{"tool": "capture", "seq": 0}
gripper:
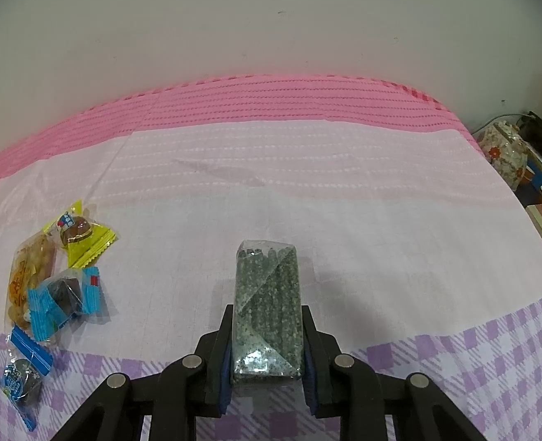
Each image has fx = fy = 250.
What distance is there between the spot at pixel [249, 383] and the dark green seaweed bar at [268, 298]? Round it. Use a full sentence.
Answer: The distance separating the spot at pixel [249, 383] and the dark green seaweed bar at [268, 298] is roughly 3 cm.
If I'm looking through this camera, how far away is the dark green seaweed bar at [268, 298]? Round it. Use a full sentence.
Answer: The dark green seaweed bar at [268, 298] has a depth from the camera of 10 cm.
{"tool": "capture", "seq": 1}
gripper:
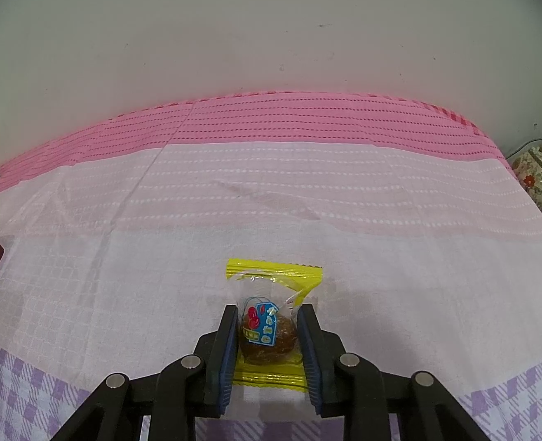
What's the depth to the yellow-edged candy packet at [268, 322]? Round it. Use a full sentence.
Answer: The estimated depth of the yellow-edged candy packet at [268, 322] from the camera is 9 cm.
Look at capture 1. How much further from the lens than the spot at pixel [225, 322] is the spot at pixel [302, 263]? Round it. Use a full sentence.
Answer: The distance from the camera to the spot at pixel [302, 263] exceeds that to the spot at pixel [225, 322] by 6 cm.
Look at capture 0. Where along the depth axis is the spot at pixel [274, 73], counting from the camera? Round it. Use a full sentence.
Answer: As far as I can tell, the spot at pixel [274, 73] is 37 cm from the camera.
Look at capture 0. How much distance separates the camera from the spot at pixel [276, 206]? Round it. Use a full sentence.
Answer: Seen from the camera, the spot at pixel [276, 206] lies at a depth of 18 cm.
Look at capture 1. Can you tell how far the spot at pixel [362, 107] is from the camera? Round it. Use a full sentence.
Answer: The depth at the spot at pixel [362, 107] is 32 cm.
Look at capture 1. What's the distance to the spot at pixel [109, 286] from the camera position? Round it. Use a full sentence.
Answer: The spot at pixel [109, 286] sits 14 cm from the camera.
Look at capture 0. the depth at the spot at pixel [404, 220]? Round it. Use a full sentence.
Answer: The spot at pixel [404, 220] is at a depth of 17 cm.
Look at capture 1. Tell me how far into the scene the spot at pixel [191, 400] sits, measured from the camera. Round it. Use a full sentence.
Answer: Measured from the camera, the spot at pixel [191, 400] is 6 cm away.
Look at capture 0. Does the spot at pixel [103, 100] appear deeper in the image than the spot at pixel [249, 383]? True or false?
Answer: true
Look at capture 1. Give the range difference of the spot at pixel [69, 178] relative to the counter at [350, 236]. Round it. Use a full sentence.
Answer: From the viewpoint, the spot at pixel [69, 178] is farther than the counter at [350, 236] by approximately 8 cm.
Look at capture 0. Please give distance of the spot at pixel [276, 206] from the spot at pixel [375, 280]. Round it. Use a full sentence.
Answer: The spot at pixel [276, 206] and the spot at pixel [375, 280] sit about 8 cm from each other.
